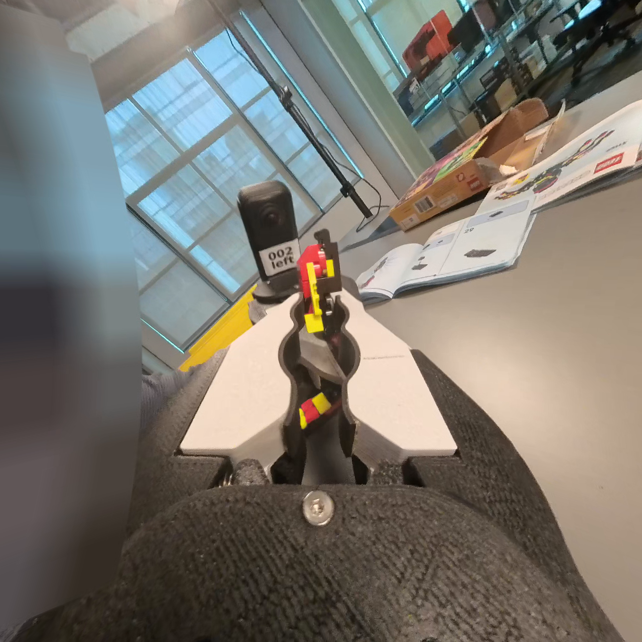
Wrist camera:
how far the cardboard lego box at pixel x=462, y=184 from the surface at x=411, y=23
About 4.97 m.
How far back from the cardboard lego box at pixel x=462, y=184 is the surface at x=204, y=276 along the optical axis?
About 2.49 m.
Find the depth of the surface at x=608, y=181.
About 0.21 m.
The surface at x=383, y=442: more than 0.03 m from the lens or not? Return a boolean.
True
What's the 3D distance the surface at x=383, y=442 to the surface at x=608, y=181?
About 0.28 m.
